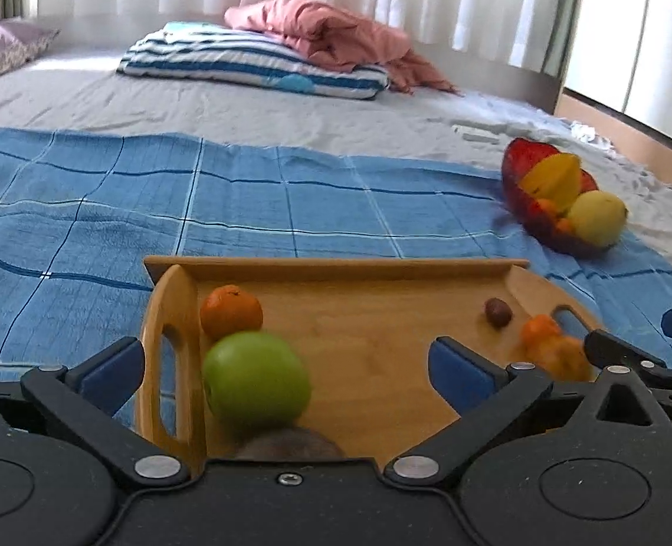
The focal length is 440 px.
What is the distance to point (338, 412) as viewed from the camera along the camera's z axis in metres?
0.267

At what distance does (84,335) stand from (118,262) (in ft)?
0.305

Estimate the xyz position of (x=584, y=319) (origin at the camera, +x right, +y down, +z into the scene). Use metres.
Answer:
(0.227, 0.047, 0.354)

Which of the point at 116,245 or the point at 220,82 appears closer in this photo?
the point at 116,245

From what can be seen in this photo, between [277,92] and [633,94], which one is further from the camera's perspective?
[633,94]

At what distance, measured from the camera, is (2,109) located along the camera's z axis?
2.102 feet

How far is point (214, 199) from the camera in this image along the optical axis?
456 mm

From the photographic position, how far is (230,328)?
274mm

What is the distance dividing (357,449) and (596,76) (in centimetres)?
169.7

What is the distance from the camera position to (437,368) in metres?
0.136

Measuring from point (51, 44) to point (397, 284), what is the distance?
160.1 cm

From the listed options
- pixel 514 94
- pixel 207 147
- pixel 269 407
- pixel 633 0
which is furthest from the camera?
pixel 514 94

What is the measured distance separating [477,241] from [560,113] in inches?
57.43

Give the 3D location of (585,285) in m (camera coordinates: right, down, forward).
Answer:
(0.292, 0.021, 0.456)

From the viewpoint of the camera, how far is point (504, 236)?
0.530m

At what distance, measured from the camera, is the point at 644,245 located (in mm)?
598

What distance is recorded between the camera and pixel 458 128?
3.229 feet
